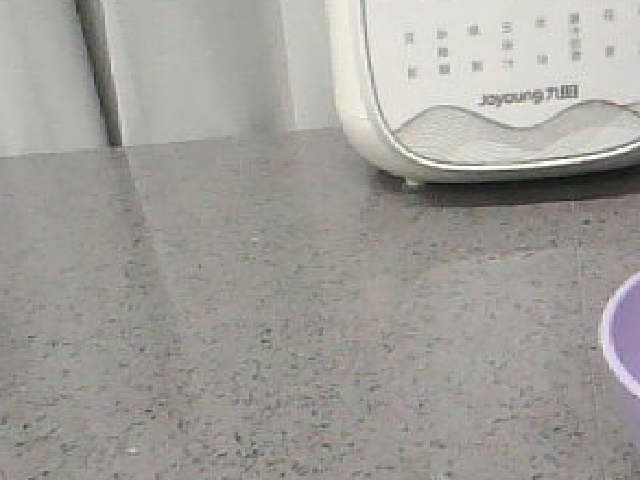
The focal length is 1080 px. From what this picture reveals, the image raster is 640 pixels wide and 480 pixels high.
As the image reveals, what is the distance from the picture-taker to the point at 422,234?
0.517 m

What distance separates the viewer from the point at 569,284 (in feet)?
1.447

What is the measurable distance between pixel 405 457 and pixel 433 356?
0.225 ft

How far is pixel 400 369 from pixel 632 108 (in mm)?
190

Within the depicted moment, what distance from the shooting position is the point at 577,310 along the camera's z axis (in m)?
0.417

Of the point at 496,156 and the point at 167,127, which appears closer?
the point at 496,156

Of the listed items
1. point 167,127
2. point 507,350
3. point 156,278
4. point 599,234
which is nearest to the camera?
point 507,350

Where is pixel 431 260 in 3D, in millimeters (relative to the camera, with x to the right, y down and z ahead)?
(50, 9, 484)

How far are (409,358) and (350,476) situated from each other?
7.8 cm

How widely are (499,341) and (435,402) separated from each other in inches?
1.90

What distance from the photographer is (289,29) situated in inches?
28.21

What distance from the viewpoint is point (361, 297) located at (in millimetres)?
459

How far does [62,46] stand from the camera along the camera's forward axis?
2.444 feet

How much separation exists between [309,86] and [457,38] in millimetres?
232

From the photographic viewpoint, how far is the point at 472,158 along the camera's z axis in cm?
52.2

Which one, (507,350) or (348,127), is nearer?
(507,350)

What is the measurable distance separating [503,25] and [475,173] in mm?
71

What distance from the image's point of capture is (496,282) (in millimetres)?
454

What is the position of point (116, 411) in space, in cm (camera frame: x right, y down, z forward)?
(-7.5, 6.3, 39.8)

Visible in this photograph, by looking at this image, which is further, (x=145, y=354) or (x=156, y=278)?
(x=156, y=278)

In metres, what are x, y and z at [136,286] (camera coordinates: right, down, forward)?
(-0.086, 0.022, 0.511)

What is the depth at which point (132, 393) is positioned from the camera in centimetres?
40.9

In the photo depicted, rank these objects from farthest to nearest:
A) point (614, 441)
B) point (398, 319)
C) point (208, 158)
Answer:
point (208, 158)
point (398, 319)
point (614, 441)
